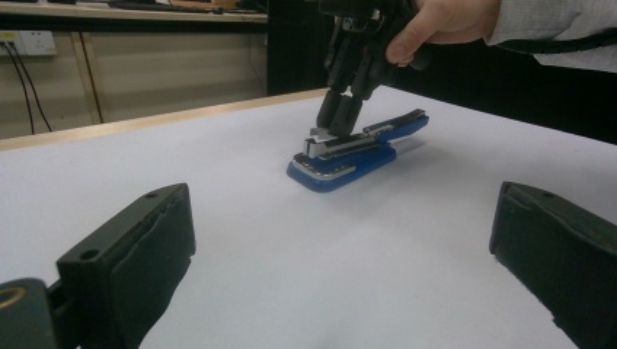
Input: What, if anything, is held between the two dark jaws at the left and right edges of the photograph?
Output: Nothing is held between those two jaws, which are wide apart.
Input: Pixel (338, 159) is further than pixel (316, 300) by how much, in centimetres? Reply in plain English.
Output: by 12.6 cm
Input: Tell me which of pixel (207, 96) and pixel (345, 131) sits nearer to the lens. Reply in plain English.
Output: Pretty sure it's pixel (345, 131).
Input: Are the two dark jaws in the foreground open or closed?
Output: Open
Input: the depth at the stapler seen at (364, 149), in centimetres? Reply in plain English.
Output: Roughly 34.4 cm from the viewpoint.
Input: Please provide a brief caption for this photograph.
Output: A hand-held black device is positioned over a blue stapler on a white table.
